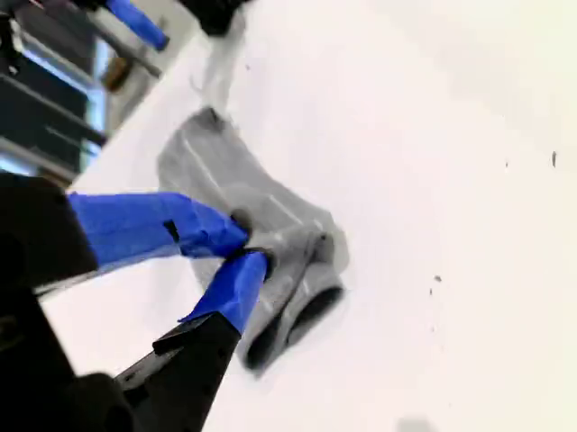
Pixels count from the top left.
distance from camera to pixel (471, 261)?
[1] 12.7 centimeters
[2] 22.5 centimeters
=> [2] 22.5 centimeters
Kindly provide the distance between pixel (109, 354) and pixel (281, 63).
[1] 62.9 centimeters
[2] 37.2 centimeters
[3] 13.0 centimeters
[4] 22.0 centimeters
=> [2] 37.2 centimeters
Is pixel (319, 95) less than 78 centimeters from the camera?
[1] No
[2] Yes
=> [2] Yes
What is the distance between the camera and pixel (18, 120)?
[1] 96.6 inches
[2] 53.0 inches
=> [1] 96.6 inches
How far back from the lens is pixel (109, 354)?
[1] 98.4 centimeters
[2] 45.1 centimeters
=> [2] 45.1 centimeters
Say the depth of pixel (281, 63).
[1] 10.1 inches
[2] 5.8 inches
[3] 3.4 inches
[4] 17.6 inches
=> [4] 17.6 inches
